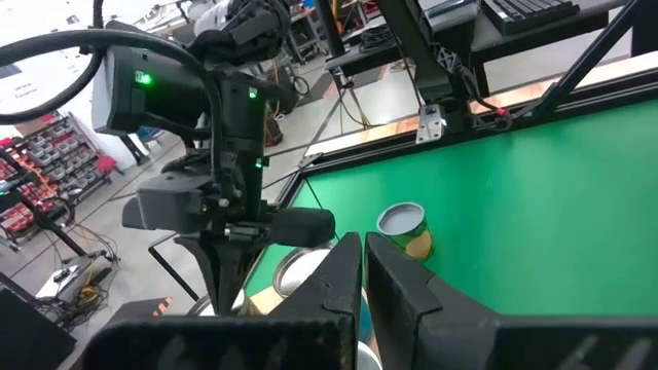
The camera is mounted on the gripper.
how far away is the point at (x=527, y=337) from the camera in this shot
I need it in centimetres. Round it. Somewhere near 4 cm.
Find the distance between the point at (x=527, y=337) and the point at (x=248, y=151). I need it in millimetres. Roughly 268 mm.
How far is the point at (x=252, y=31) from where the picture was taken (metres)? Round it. Estimated at 0.27 m.
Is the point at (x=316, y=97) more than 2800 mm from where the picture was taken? Yes.
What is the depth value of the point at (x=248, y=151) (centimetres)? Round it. Roughly 28 cm from the viewpoint.
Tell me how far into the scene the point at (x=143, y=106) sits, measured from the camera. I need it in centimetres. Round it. Roughly 23 cm from the viewpoint.
